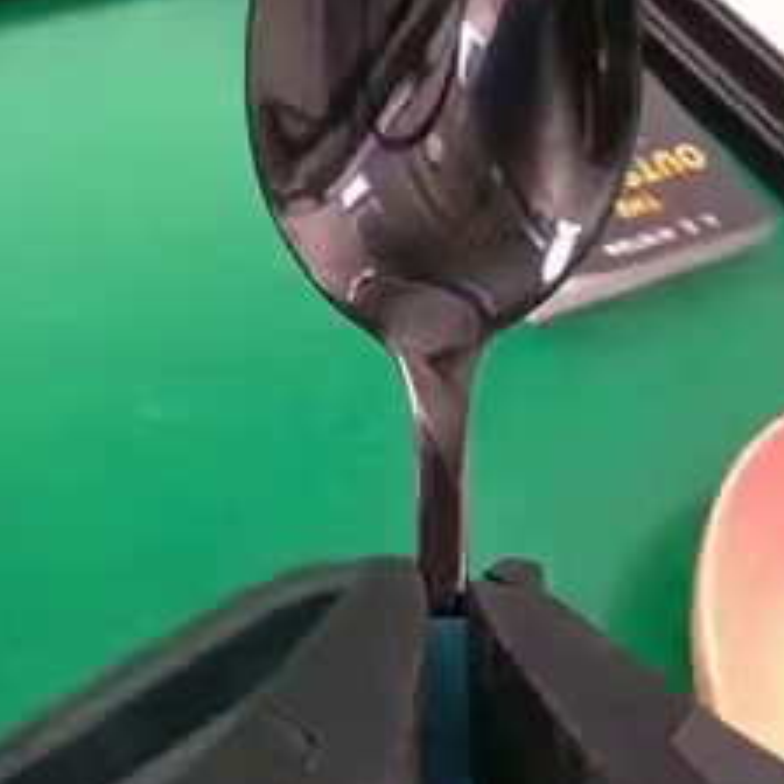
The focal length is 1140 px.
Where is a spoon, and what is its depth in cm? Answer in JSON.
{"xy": [442, 33], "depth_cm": 10.7}
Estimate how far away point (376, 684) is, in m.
0.076
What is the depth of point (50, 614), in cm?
30.1
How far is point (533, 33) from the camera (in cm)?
10.7
